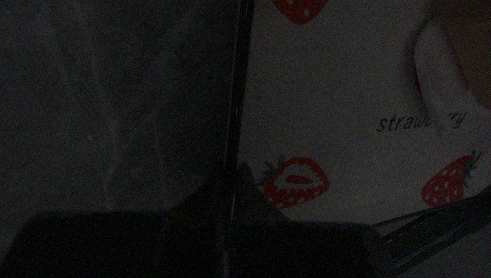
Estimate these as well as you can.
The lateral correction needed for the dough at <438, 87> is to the right.
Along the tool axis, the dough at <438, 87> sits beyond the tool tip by 6.0 centimeters.
